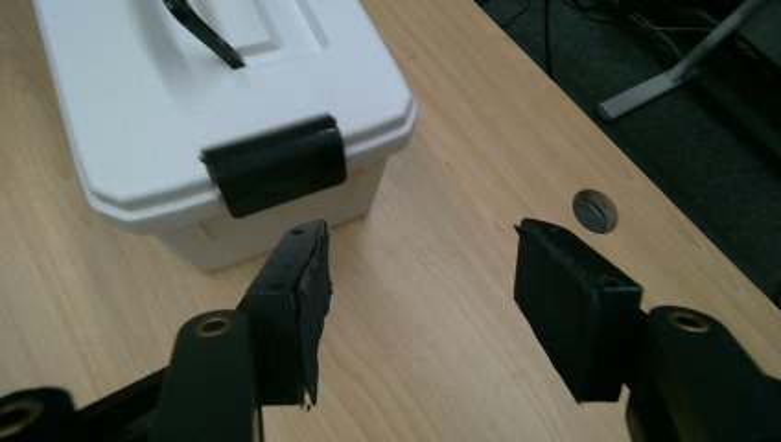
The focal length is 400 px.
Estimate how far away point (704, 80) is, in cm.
147.6
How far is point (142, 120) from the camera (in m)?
0.199
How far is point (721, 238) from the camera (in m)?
1.208
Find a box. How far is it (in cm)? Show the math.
Position in the image: (175, 102)
Edges: (69, 135), (409, 135)
Apparent size = 409 - 69 = 340 px
Physical size ≈ 17.2 cm
Depth = focal length · physical size / apparent size = 400 · 17.2 / 340 = 20.2 cm
